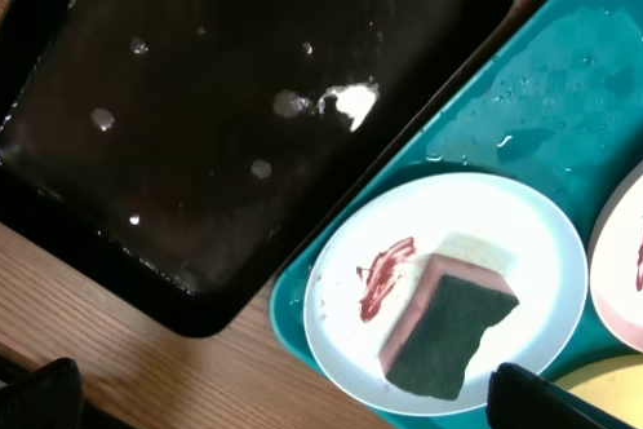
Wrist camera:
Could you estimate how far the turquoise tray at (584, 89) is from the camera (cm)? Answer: About 25 centimeters.
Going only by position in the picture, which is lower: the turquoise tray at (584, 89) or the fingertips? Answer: The fingertips are lower in the picture.
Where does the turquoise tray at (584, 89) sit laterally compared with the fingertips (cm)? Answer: It's 18 centimeters to the right.
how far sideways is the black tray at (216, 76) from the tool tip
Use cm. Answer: I'd say 4 centimeters to the left.
